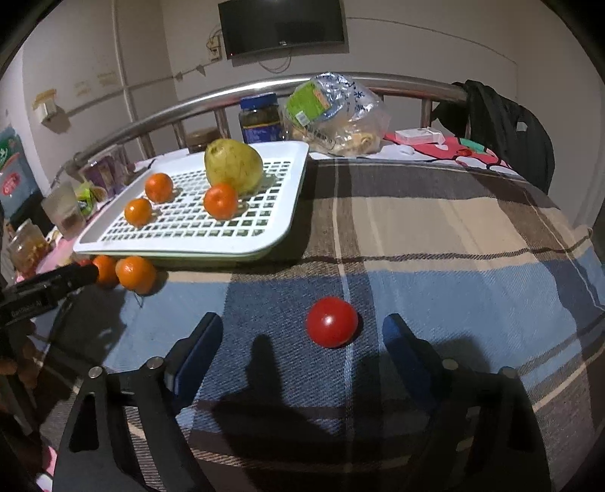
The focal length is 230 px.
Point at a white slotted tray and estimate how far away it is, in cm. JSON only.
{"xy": [181, 231], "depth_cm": 23.2}
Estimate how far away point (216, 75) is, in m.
1.20
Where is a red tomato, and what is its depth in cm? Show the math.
Location: (331, 318)
Endpoints: (309, 311), (354, 334)
Span in pixels = sqrt((354 - 309)^2 + (334 - 311)^2) = 51 px
Physical span: about 3.0 cm
Depth = focal length * physical span / span in pixels = 230 * 3.0 / 51 = 13.5 cm
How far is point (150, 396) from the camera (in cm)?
5.0
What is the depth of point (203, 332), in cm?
8.9
